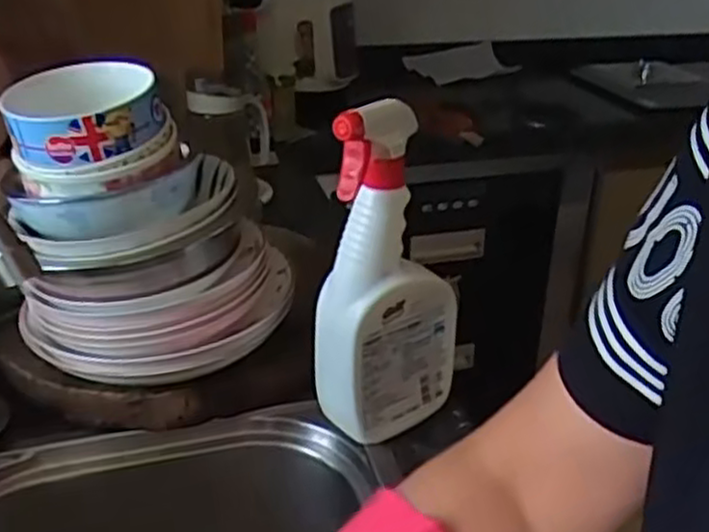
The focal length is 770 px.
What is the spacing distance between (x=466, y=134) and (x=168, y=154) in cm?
85.5

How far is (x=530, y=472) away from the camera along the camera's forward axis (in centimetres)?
34.8

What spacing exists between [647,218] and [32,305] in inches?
18.25

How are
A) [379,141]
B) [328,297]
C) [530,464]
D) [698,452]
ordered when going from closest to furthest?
1. [698,452]
2. [530,464]
3. [379,141]
4. [328,297]

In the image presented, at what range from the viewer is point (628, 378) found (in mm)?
303

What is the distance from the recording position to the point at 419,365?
63.5cm

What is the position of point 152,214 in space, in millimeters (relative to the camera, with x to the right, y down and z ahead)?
(-152, -39, 585)

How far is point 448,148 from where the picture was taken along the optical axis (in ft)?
4.475

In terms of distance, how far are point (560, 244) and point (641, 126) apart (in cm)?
26.8

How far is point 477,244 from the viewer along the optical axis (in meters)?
1.487

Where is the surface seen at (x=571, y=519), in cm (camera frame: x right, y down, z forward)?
(9.9, 11.6, 34.9)

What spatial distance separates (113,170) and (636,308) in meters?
0.400

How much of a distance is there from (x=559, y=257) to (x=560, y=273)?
3.1 cm

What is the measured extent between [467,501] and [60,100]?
461mm

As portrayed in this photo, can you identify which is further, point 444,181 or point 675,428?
point 444,181

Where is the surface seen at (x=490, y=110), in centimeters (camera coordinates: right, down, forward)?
(26.9, -30.7, 150.8)

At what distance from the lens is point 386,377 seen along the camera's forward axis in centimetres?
61.4

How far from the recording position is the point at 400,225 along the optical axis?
57.1cm

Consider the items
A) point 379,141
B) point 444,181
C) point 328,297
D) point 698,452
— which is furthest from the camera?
point 444,181

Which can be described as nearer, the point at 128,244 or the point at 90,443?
the point at 128,244

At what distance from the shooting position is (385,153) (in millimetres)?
546

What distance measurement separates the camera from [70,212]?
562 mm
